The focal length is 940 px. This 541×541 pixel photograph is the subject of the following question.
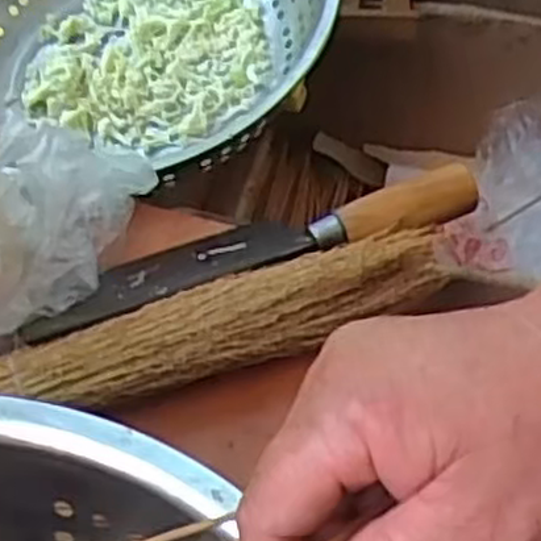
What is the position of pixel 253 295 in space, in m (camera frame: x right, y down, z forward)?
(-0.009, 0.013, 0.493)

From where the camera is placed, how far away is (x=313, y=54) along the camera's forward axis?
0.62m

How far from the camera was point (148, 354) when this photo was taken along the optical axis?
0.48 m

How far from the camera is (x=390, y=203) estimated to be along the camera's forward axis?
1.751 ft

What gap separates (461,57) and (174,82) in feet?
0.91

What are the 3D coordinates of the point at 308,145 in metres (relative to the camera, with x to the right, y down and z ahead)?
(0.039, -0.129, 0.972)

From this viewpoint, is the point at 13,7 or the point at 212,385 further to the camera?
the point at 13,7

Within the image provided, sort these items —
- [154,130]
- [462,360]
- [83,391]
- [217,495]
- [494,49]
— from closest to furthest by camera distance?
[462,360], [217,495], [83,391], [154,130], [494,49]

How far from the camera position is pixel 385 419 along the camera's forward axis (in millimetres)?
238

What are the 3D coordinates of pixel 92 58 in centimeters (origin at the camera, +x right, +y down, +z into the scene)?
(-14.5, -17.3, 76.3)

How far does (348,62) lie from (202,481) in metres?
0.58

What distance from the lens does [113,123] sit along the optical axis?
0.73 meters

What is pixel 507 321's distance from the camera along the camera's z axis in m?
0.25

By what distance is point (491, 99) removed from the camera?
89.1 cm

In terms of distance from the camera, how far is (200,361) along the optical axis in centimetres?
48.8

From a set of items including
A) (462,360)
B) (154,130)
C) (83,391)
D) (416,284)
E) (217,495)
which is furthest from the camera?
(154,130)

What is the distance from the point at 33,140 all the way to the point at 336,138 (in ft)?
1.61

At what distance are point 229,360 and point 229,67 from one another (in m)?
0.33

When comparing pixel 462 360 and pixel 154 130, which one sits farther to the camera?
pixel 154 130

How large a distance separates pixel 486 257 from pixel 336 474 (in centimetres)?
65.1

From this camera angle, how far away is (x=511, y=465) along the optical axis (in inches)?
9.14

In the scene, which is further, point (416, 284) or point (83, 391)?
point (416, 284)

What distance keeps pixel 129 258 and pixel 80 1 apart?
31.1cm
